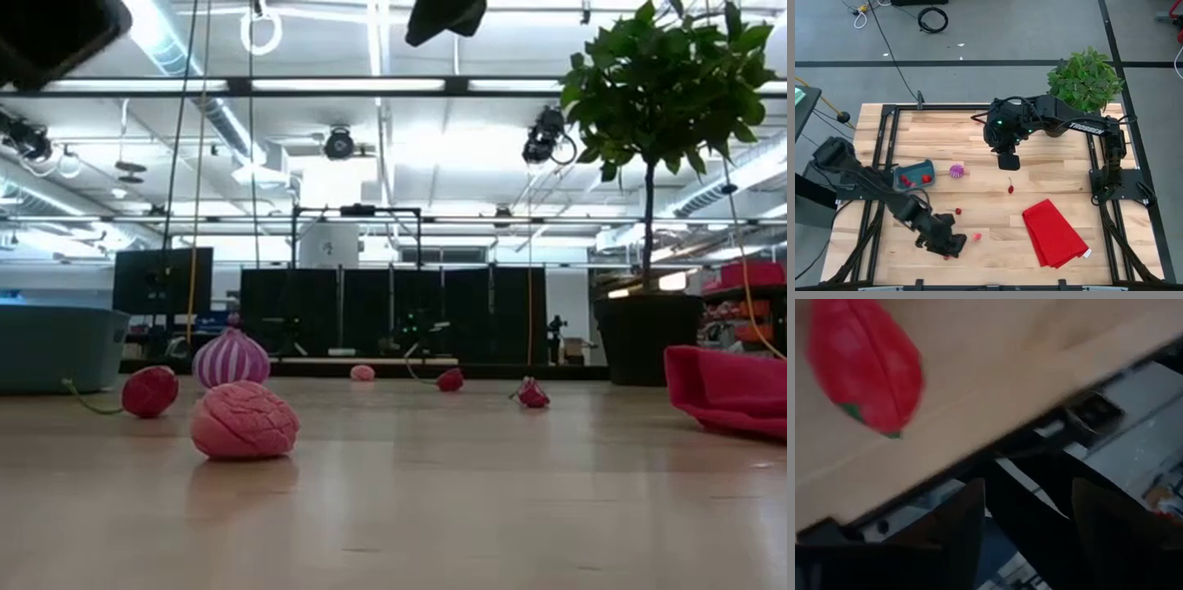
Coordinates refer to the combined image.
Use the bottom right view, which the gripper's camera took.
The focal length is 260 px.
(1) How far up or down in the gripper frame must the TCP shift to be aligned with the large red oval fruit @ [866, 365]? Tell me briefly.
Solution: It's 2 inches up.
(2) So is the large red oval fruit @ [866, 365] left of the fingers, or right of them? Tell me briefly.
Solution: Left.
